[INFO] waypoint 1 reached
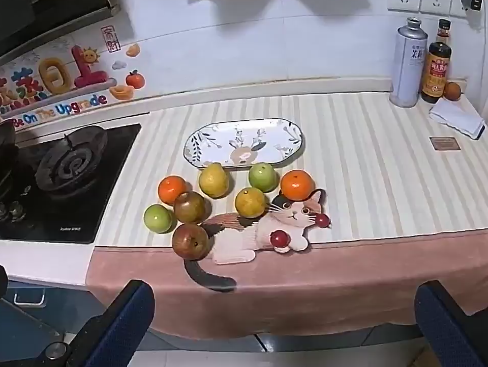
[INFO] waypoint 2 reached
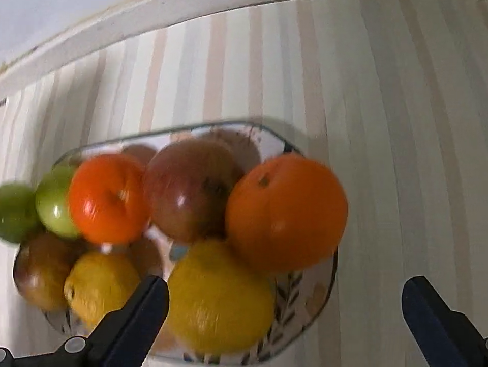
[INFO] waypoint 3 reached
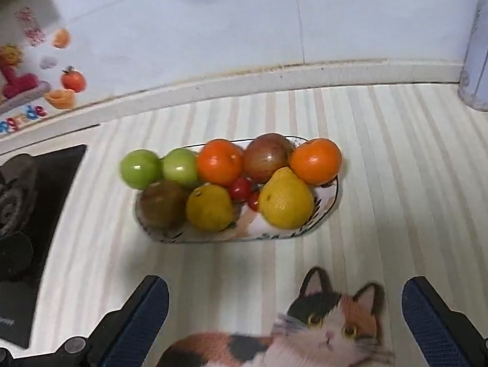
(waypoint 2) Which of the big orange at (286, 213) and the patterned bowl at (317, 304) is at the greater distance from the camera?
The patterned bowl.
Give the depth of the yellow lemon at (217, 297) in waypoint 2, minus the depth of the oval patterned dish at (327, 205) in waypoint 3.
-0.229 m.
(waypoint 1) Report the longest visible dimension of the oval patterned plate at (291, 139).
0.285 m.
